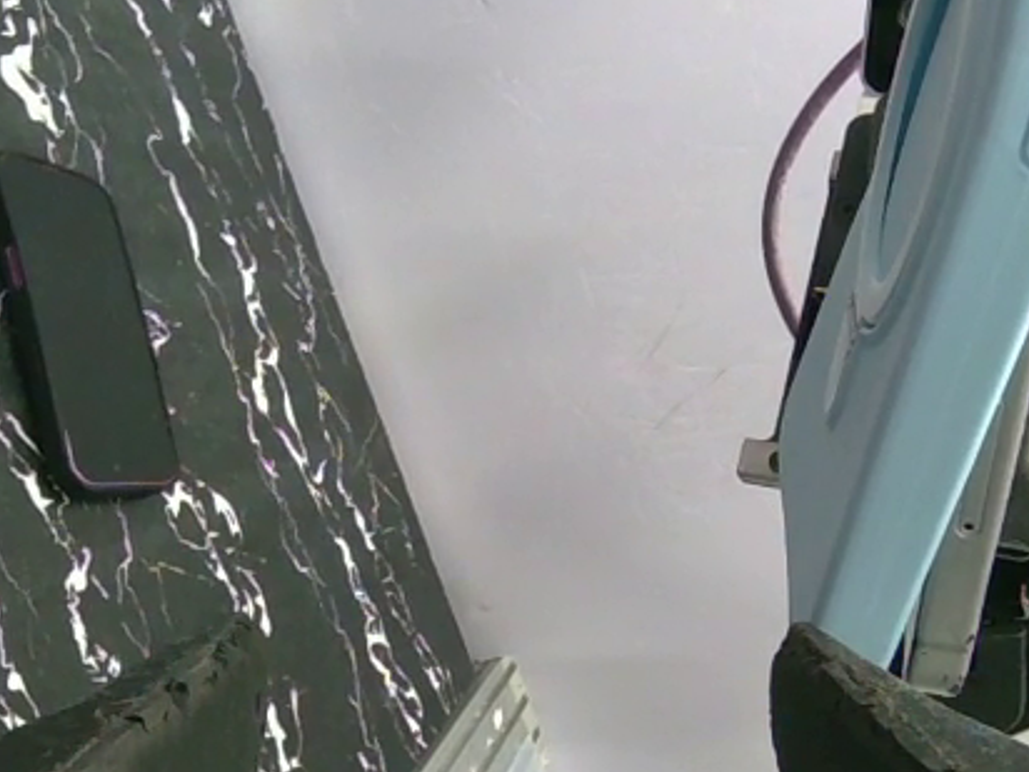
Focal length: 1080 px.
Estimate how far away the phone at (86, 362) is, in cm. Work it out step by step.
Actual size ~ 15.2 cm
Opposite edges: (40, 160), (117, 496)
Size in the image = sqrt((117 - 40)**2 + (496 - 160)**2) = 345 px
Depth = focal length * actual size / size in the image = 1080 * 15.2 / 345 = 47.6 cm
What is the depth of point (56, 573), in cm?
43.4
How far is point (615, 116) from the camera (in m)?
0.70
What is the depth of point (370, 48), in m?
0.72
